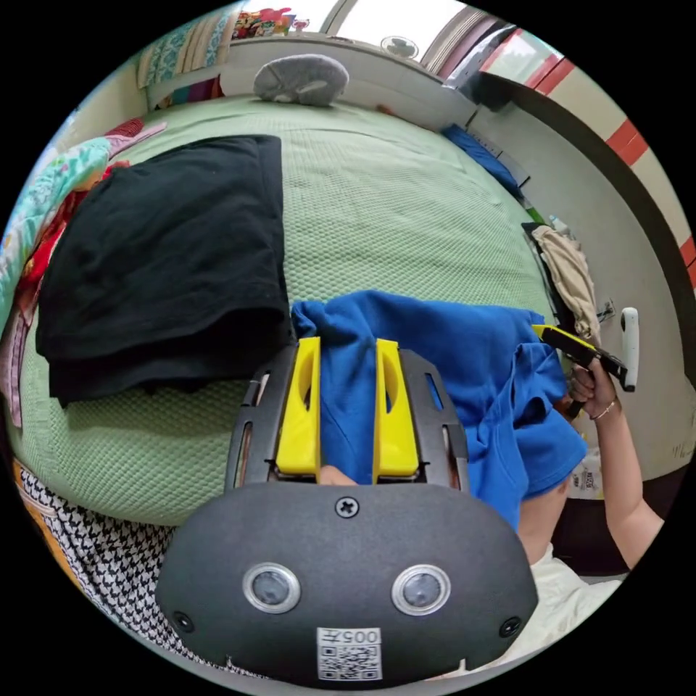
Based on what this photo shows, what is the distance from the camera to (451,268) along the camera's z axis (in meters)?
0.31

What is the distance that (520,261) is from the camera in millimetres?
417

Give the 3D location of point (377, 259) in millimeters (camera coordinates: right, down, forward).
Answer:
(35, -129, 265)

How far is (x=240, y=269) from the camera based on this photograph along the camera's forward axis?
14.4 centimetres

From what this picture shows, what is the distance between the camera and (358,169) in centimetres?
32.2

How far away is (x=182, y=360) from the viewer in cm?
12.5

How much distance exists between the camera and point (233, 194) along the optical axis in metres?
0.17

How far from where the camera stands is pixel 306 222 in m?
0.24

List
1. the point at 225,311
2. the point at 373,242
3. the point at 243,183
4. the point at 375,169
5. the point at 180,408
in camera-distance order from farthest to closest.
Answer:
the point at 375,169
the point at 373,242
the point at 243,183
the point at 180,408
the point at 225,311

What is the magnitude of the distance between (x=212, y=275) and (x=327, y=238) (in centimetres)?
16.0

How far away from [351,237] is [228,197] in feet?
0.56

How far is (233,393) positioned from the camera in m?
0.18

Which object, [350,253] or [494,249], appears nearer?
[350,253]

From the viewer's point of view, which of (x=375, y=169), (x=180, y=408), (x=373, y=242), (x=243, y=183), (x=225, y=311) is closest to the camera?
(x=225, y=311)

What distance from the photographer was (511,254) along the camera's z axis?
41.0 centimetres

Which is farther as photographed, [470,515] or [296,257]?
[296,257]

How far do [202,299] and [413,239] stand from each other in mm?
313

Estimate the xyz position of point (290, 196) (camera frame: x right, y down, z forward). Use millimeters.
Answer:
(-93, -234, 247)

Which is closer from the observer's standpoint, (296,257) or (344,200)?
(296,257)

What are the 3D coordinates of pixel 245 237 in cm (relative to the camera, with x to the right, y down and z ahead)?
(-10.0, -10.7, 15.8)

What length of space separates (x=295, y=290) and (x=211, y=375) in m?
0.13

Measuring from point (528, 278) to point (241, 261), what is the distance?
2.090 feet

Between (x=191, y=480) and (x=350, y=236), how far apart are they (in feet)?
1.15
